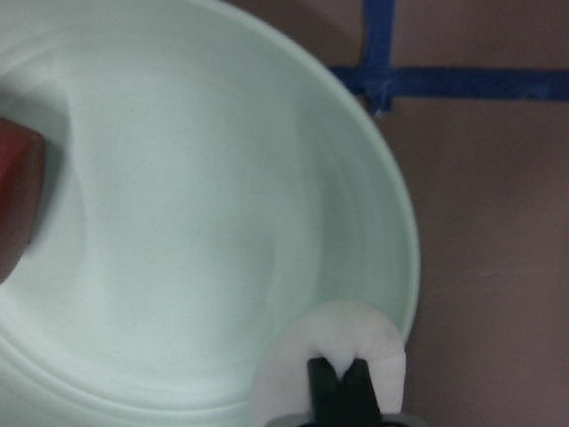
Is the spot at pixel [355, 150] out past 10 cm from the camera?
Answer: Yep.
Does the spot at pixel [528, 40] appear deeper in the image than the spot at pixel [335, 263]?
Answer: Nope.
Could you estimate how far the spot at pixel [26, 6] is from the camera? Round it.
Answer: 15 cm.
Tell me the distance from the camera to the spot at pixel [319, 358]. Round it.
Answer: 16 cm.
